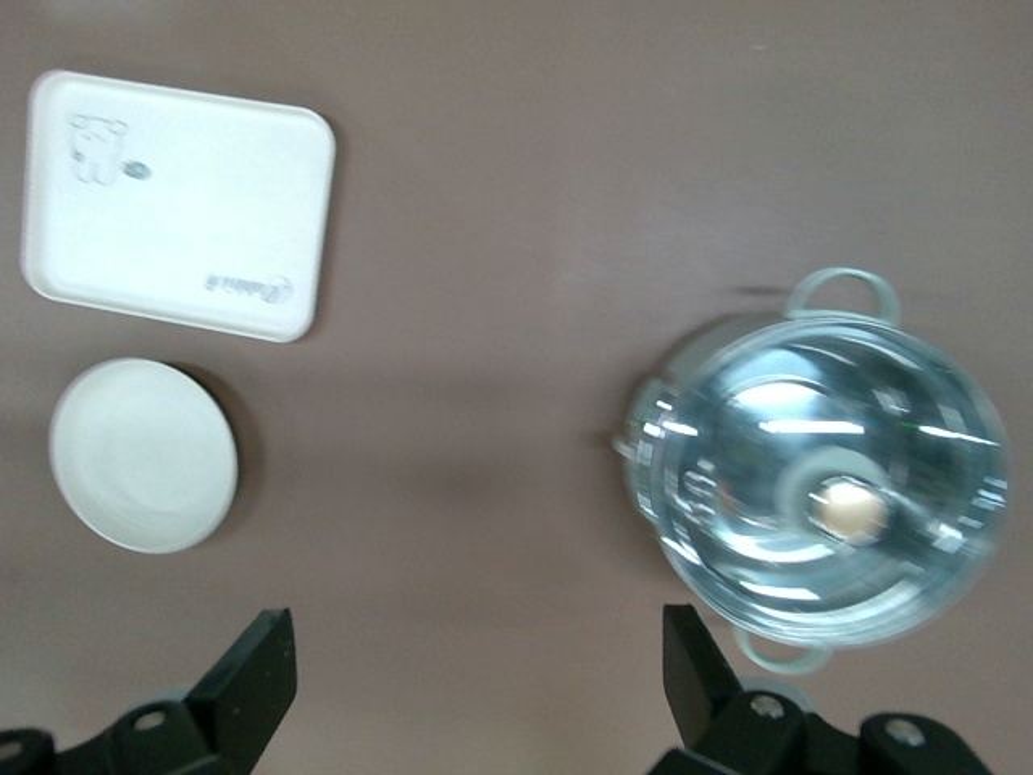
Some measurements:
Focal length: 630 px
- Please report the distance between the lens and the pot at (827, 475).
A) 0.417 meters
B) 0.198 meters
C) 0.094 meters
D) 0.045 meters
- A)
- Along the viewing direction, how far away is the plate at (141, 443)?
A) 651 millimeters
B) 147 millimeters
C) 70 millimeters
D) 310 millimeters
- A)
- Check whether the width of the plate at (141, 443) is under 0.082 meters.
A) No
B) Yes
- A)
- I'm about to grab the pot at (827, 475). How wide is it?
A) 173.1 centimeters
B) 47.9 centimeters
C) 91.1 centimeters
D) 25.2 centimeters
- D)
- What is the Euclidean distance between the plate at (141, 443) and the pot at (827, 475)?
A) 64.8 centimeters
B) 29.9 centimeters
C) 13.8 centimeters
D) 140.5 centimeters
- A)
